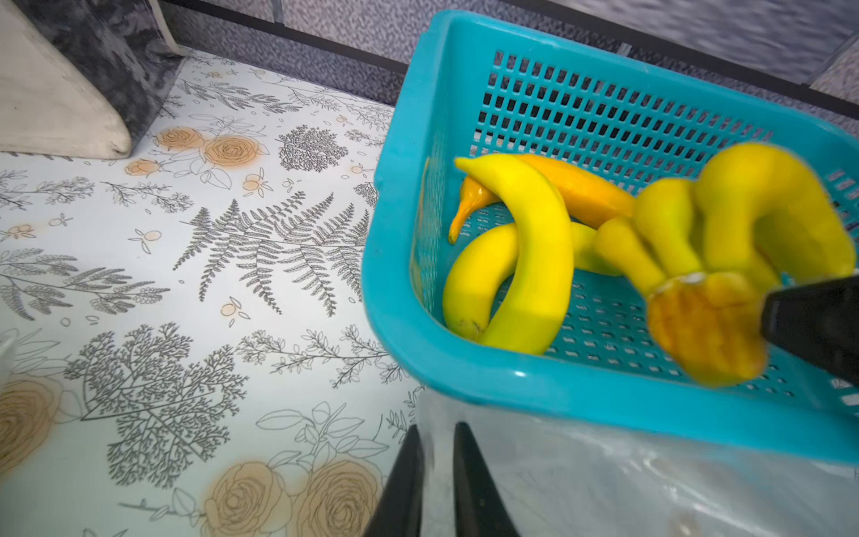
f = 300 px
**With respect to the TCP, which is closer, the teal basket seen at (505, 88) or the yellow banana seen at (762, 200)?
A: the teal basket
B: the yellow banana**
B: the yellow banana

